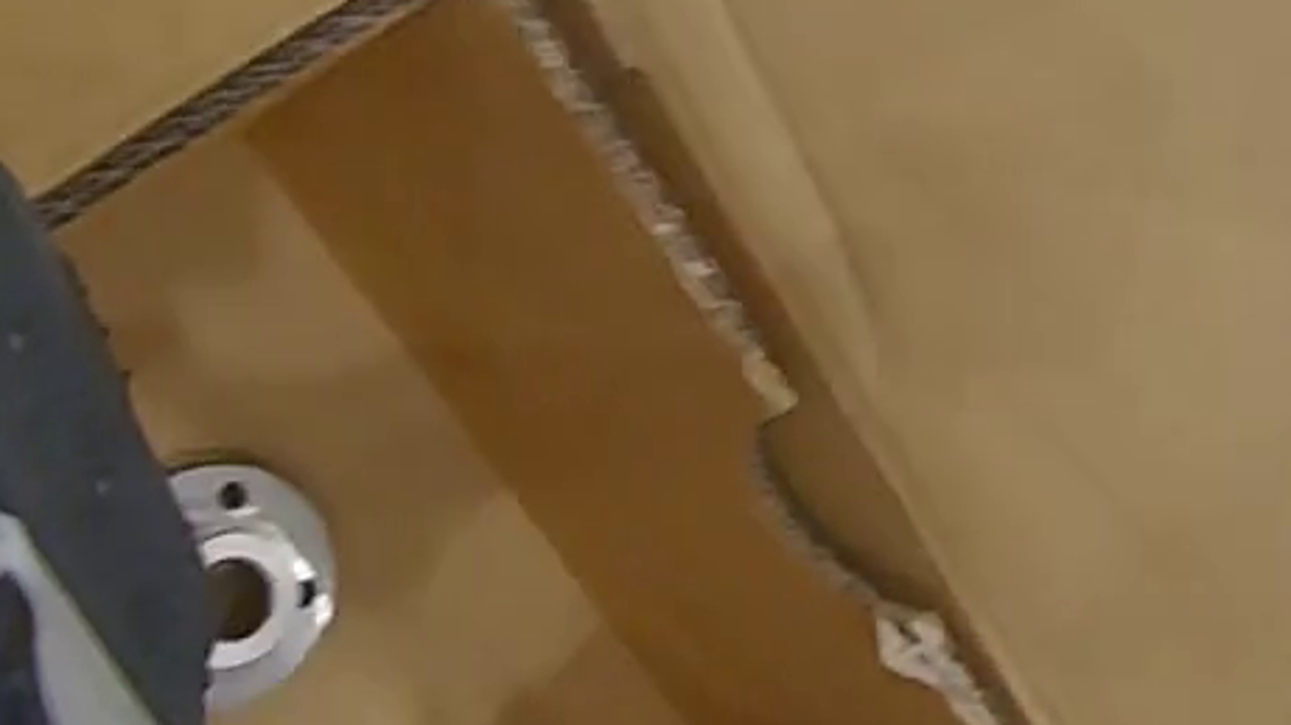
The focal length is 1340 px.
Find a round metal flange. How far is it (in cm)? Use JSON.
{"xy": [270, 564], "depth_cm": 30.6}
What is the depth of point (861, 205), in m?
0.22
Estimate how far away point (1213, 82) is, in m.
0.22
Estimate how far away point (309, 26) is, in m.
0.18
